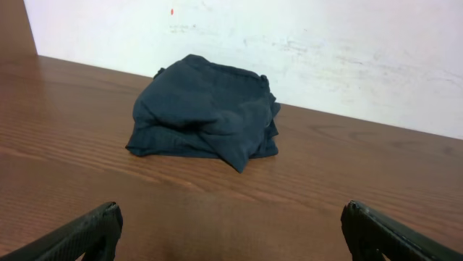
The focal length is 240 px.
**Compute the distance from the fingertips to the black fabric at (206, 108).
A. 26.3 cm B. 13.7 cm**
A

